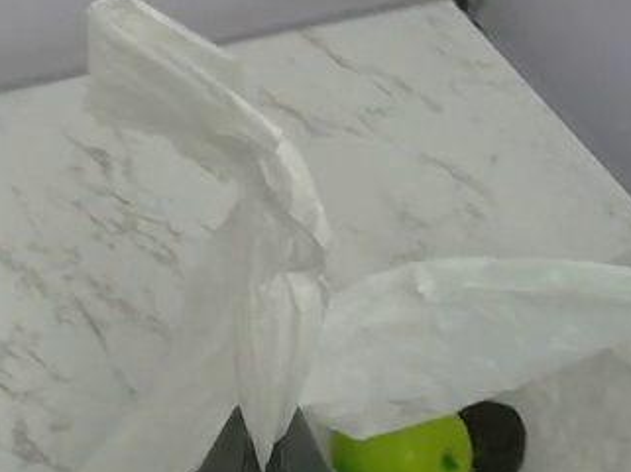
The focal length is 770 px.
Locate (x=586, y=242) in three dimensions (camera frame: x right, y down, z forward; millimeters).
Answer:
(238, 8, 693)

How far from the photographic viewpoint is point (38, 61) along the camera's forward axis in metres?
0.620

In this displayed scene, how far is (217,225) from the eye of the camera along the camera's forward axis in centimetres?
58.0

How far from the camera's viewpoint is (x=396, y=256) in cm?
61.4

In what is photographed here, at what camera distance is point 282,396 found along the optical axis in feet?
0.434

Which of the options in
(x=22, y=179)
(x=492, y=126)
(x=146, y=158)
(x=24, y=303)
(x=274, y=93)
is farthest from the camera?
(x=492, y=126)

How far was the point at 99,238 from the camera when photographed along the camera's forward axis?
0.540m

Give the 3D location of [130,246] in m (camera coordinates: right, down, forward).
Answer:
(-0.131, 0.008, 0.543)

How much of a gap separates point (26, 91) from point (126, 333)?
22.7cm

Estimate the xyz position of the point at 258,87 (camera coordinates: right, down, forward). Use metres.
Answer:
(-0.050, -0.127, 0.685)

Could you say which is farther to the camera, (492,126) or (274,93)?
(492,126)

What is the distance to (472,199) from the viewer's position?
68.2 cm

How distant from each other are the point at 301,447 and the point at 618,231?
65.6 centimetres

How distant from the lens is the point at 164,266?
0.542 m

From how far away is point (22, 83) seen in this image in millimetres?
617

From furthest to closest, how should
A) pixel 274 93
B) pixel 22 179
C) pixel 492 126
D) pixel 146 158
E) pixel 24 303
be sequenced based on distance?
pixel 492 126 > pixel 274 93 > pixel 146 158 > pixel 22 179 > pixel 24 303

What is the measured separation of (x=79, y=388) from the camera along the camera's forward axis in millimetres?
466

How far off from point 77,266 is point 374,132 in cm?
29.8

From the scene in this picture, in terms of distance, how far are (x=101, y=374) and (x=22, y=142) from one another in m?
0.200

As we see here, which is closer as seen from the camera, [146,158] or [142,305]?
[142,305]

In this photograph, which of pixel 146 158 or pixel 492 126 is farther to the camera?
pixel 492 126

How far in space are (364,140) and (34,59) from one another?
27.9 centimetres

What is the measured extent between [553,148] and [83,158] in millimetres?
440
